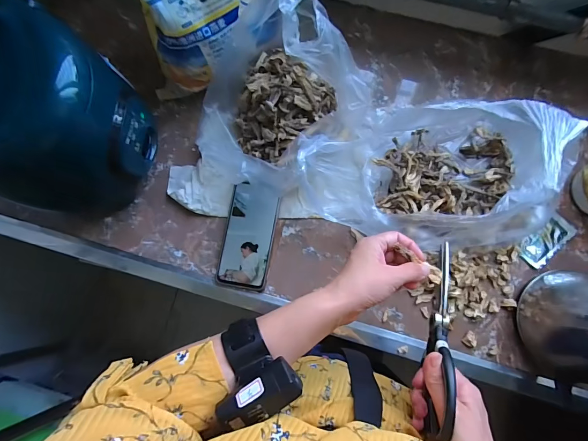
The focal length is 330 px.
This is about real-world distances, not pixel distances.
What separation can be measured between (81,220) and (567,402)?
73.9 cm

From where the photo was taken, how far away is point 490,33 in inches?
22.01

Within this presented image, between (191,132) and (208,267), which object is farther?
(191,132)

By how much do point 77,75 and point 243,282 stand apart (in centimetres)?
32.6

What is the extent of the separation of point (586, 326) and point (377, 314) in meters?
0.268

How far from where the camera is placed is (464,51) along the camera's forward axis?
1.881ft

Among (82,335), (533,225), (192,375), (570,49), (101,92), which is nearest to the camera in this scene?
(192,375)

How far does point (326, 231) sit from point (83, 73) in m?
0.363

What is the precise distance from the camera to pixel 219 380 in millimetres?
281

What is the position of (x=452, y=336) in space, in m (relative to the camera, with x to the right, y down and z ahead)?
(0.236, 0.172, 0.473)

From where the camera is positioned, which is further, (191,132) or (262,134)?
(191,132)

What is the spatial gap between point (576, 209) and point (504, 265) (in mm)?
147

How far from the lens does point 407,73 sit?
57.4 cm

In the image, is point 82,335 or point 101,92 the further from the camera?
point 82,335

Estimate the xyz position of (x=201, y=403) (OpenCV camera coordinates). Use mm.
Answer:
(-78, 155, 274)

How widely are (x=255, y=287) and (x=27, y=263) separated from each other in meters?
0.843

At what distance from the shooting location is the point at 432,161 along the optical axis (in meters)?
0.526

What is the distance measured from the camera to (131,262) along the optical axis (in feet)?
1.755

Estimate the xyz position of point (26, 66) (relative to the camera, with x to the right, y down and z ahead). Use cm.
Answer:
(-30.9, -17.6, 41.4)

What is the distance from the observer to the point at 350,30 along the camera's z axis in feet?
2.003

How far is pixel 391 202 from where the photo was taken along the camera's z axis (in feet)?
1.627

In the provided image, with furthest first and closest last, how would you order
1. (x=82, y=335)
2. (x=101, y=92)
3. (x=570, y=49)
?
1. (x=82, y=335)
2. (x=570, y=49)
3. (x=101, y=92)

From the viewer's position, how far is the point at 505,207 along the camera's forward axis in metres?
0.379
